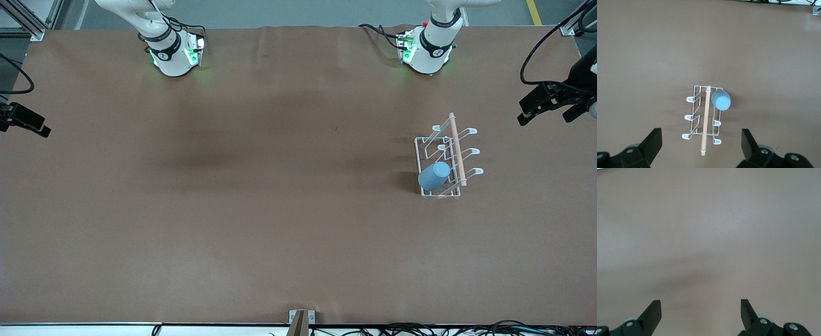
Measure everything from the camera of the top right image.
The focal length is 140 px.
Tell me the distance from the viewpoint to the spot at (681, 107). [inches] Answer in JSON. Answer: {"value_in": 25.7}
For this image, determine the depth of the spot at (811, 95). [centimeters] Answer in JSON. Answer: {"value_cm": 64.6}
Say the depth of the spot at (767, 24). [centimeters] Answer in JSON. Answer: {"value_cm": 63.0}
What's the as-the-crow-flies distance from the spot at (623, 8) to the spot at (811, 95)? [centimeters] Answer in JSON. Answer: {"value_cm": 98.3}
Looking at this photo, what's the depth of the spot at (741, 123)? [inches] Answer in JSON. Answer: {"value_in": 25.8}
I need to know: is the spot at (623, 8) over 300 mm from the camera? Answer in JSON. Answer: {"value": true}
